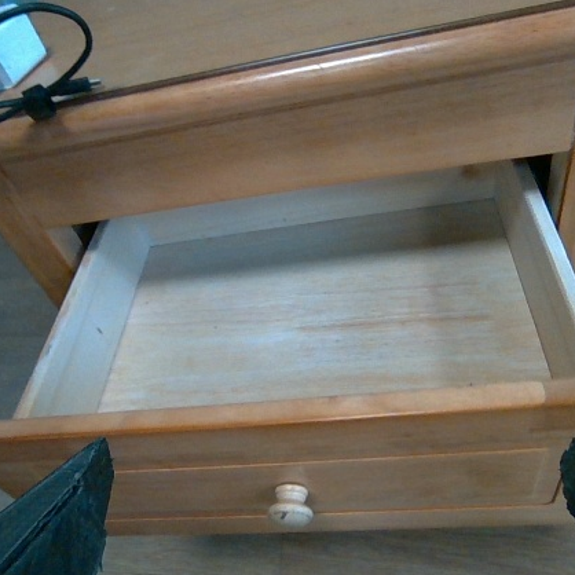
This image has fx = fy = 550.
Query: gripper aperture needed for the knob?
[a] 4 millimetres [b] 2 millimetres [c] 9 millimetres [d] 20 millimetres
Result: [d] 20 millimetres
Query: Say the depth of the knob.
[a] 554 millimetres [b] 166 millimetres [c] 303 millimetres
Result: [c] 303 millimetres
